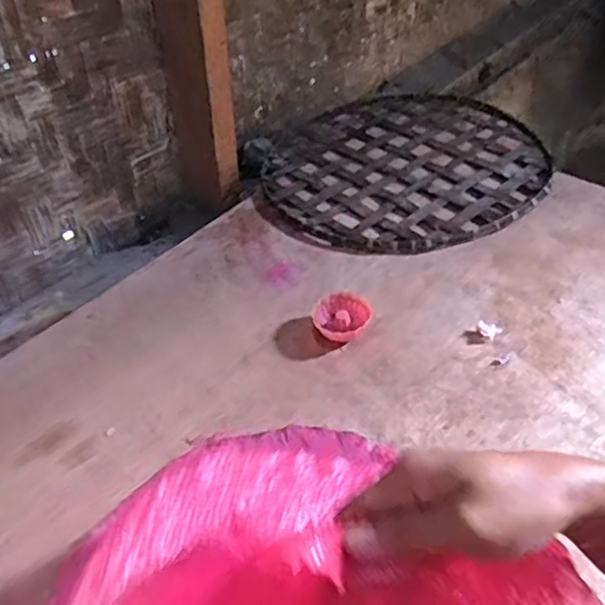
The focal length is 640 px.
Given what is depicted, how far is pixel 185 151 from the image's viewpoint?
3.136 feet

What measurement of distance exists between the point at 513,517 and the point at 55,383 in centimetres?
50.8

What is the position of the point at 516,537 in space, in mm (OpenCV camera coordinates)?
(100, 110, 300)

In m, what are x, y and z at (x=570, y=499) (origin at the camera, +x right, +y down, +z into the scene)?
(0.129, 0.095, 0.310)

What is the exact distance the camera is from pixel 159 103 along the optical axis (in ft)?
2.992

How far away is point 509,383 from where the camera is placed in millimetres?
628

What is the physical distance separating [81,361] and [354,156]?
49.2 cm

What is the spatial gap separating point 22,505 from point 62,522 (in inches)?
1.72

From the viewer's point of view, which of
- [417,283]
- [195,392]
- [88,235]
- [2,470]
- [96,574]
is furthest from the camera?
[88,235]

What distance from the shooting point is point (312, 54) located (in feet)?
3.618

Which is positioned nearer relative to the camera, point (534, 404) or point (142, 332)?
point (534, 404)

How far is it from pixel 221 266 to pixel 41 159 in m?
0.275

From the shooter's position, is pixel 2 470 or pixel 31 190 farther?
pixel 31 190

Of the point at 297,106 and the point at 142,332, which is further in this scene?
the point at 297,106

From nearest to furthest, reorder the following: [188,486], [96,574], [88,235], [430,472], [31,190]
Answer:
[430,472], [96,574], [188,486], [31,190], [88,235]

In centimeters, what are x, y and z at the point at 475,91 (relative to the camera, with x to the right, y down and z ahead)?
(37.4, -45.6, 139.2)

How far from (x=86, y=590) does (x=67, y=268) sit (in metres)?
0.604

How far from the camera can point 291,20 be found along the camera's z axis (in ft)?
3.340

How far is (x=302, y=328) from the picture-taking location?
2.314 feet

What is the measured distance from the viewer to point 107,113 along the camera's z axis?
2.835 ft

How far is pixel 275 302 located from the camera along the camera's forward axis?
0.742 meters

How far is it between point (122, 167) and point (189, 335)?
33.6 centimetres

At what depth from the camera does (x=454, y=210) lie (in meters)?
0.829
